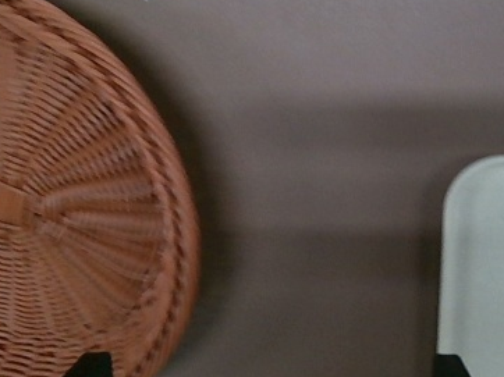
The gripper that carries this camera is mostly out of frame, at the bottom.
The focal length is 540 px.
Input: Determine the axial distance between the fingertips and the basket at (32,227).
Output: 21.0 cm.
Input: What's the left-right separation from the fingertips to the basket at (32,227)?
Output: Roughly 18.3 cm left for the basket at (32,227).
